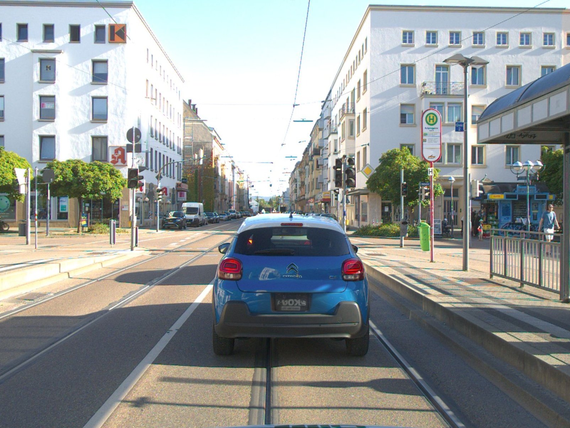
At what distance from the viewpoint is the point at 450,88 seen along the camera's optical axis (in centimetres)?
4841

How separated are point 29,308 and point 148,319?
8.25 feet

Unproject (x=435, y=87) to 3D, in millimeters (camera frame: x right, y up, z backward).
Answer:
(12696, 10154, -48346)

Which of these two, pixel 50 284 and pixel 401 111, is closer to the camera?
pixel 50 284

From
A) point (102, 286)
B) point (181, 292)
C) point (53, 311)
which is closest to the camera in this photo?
point (53, 311)

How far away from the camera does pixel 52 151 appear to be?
4843 centimetres

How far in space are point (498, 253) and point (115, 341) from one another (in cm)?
755

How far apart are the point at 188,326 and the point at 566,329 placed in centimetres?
456

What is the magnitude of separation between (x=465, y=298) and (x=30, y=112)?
46988 millimetres

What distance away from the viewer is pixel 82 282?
41.3 ft

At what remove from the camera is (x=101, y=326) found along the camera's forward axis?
307 inches

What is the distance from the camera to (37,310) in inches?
357

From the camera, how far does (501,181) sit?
4857cm

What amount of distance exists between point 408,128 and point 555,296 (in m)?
40.9

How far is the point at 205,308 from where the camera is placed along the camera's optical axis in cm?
917

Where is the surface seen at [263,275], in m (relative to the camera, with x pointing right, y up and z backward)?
(-0.22, -0.59, -5.84)

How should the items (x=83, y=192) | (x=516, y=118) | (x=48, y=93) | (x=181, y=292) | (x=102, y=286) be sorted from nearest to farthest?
(x=516, y=118) < (x=181, y=292) < (x=102, y=286) < (x=83, y=192) < (x=48, y=93)

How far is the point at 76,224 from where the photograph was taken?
157ft

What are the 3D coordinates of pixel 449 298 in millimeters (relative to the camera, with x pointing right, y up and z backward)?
(2314, -1127, -8067)

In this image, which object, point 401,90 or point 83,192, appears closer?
point 83,192

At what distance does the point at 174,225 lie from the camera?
167 ft

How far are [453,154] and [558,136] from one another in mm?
40826

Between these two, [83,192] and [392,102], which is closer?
[83,192]
